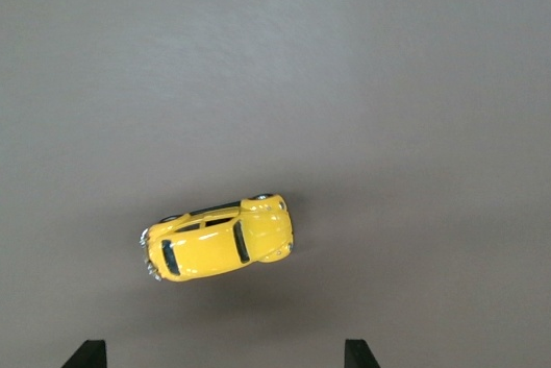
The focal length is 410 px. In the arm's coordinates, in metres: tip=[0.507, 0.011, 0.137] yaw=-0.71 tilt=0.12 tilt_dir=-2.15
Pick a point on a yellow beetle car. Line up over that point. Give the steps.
Yellow beetle car: at (220, 242)
Where the gripper would land: (234, 251)
Error right in the image ≈ -0.009 m
Error up in the image ≈ 0.006 m
Image right, in the arm's axes = (cos(yaw), sin(yaw)) = (cos(-0.71), sin(-0.71)) = (0.758, -0.652)
Image up, in the arm's axes = (-sin(yaw), cos(yaw)) = (0.652, 0.758)
Move = error right · image right + error up · image up = -0.009 · (0.758, -0.652) + 0.006 · (0.652, 0.758) = (-0.003, 0.010) m
Goal = tip + move = (0.507, 0.011) + (-0.003, 0.010) = (0.504, 0.021) m
Distance to move = √((-0.003)² + 0.010²) = 0.010 m
Lined up before the move (within 0.02 m)? 0.010 < 0.02, so yes
